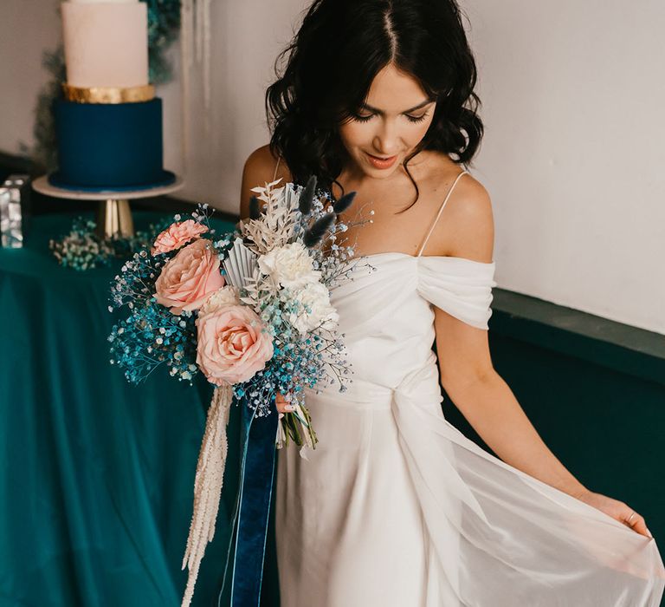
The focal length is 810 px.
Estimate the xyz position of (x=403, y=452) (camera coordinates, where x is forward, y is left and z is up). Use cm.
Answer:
(166, -15, -30)

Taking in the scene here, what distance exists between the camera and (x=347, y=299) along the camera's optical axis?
5.24 ft

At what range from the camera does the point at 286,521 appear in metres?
1.86

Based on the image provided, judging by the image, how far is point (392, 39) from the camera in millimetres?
1444

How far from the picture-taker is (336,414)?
169 cm

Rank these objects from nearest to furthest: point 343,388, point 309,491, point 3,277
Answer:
point 343,388 → point 309,491 → point 3,277

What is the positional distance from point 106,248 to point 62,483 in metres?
0.73

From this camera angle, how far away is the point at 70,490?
2.46 metres

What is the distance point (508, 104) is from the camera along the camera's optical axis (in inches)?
78.0

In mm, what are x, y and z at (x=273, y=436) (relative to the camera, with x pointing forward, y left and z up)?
(1606, 117, -263)

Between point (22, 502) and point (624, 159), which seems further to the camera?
point (22, 502)

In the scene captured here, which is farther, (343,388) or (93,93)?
(93,93)

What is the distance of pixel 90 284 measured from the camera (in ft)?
7.64

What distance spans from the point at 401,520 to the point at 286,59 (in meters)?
1.44

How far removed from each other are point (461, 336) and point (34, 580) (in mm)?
1650

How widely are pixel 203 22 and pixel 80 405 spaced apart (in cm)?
128

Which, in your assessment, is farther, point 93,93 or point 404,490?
point 93,93

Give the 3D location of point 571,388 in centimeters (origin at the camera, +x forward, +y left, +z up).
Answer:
(202, -59, -21)

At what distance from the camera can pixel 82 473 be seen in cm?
251

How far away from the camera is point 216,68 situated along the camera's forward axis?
8.73 feet

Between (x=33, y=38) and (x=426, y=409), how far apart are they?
2.63 meters

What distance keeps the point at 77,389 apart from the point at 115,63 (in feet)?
3.23

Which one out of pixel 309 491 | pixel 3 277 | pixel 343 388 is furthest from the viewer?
pixel 3 277
